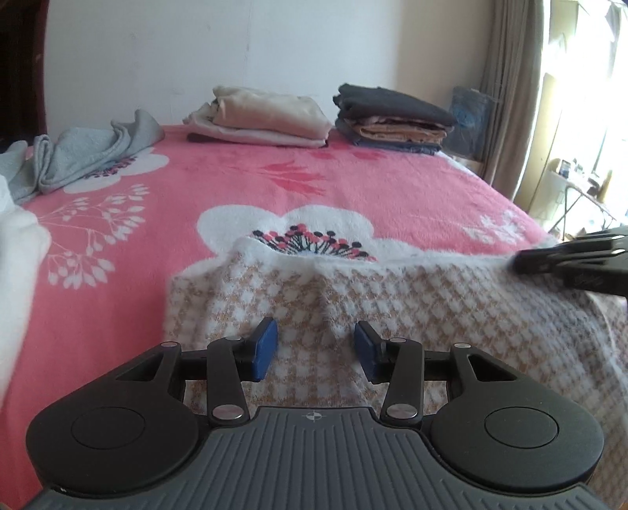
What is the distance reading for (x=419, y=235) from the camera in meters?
0.332

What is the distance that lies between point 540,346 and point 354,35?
156.9 centimetres

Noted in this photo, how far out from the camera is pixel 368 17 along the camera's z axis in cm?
110.5

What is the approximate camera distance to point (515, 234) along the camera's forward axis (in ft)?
1.220

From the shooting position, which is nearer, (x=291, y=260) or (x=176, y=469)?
(x=176, y=469)

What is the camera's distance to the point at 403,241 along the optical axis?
0.314m

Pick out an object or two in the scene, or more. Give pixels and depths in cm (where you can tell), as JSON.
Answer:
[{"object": "pink flowered bed", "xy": [352, 188], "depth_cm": 42.0}, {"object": "curtain", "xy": [510, 98], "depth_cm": 114.0}, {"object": "white garment", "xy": [15, 251]}, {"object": "beige-and-white checked garment", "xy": [431, 306], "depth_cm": 16.4}]

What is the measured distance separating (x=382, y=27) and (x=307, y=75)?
1.617 ft

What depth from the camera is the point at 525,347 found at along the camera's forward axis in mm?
133

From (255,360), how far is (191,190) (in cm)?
31.0

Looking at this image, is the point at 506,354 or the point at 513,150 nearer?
the point at 506,354

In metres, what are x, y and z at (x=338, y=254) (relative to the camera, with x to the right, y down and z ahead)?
(0.023, -0.005, 0.287)

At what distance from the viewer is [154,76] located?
1096mm

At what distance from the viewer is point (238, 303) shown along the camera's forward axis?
0.149 meters

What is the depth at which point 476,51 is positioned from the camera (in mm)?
1227

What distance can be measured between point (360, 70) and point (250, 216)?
1379 millimetres

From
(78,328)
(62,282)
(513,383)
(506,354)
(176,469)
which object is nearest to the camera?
(176,469)

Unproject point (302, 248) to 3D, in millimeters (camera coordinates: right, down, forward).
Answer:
(-12, -10, 285)
